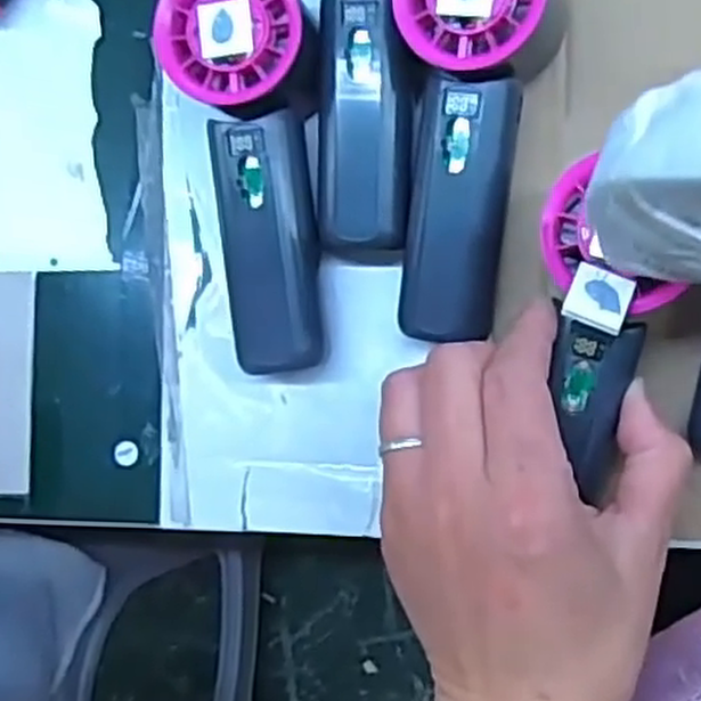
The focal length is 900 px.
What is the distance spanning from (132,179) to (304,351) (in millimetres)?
118

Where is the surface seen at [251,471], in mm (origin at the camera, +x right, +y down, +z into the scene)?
(-40, 51, 390)

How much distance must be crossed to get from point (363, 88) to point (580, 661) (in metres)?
0.220

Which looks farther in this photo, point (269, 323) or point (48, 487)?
point (48, 487)

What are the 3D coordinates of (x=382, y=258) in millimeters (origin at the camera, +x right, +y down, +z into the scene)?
(15, -40, 385)

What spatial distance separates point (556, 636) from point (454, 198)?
161mm

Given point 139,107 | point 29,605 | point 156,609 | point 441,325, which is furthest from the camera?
point 156,609

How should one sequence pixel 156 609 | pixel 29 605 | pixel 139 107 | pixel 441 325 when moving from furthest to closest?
pixel 156 609 → pixel 29 605 → pixel 139 107 → pixel 441 325

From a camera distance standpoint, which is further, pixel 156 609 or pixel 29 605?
pixel 156 609

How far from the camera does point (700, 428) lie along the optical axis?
1.043ft

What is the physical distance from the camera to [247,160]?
354 millimetres

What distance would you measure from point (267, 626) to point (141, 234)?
2.705ft

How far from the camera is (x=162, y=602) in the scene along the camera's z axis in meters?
1.188

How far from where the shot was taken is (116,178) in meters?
0.409

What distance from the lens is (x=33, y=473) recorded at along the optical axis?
0.416 meters

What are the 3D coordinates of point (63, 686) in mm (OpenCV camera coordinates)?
(-221, 263, 749)

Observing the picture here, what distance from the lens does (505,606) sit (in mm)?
271

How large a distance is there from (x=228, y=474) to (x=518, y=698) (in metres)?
0.163

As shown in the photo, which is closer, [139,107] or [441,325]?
[441,325]

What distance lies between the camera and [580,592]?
0.266 m

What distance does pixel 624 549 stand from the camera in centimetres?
28.5

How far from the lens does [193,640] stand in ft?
3.881

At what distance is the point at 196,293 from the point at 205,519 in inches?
3.80
